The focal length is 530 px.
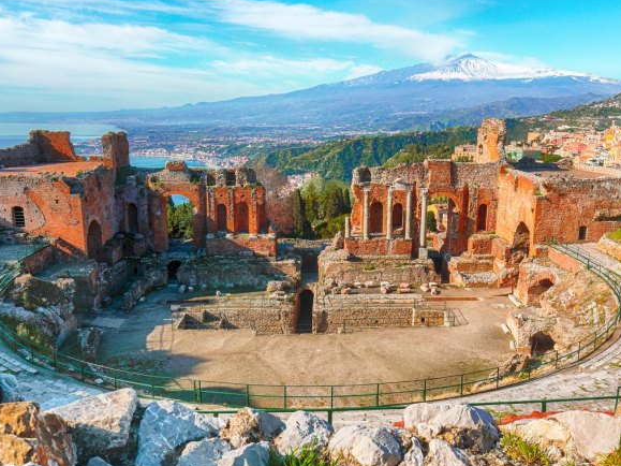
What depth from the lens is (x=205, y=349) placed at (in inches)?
798

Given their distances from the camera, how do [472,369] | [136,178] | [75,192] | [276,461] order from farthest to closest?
[136,178], [75,192], [472,369], [276,461]

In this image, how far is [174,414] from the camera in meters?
6.67

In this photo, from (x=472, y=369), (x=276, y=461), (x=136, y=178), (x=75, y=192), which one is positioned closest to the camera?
(x=276, y=461)

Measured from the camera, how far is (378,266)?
28708 mm

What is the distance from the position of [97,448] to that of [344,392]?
472 inches

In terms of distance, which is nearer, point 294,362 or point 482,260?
point 294,362

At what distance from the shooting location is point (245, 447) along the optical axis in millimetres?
5928

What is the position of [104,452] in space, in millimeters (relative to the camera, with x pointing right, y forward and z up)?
(-2231, 5867, -2381)

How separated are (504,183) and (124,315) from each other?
850 inches

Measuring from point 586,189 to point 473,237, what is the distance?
6488mm

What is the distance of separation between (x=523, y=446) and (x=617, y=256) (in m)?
21.5

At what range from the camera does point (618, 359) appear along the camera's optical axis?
15.1m

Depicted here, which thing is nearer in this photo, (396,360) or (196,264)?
(396,360)

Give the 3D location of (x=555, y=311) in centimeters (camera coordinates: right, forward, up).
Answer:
(1036, 2231, -334)

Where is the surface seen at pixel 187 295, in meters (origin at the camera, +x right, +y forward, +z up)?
(-6.23, 27.24, -3.18)

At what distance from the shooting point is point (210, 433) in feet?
21.6

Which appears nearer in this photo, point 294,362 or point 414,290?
point 294,362

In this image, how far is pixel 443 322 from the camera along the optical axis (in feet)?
79.1

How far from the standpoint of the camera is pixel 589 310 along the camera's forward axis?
20388 mm

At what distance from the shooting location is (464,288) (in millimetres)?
28078

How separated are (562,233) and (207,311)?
60.1 ft

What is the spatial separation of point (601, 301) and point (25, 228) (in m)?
25.7
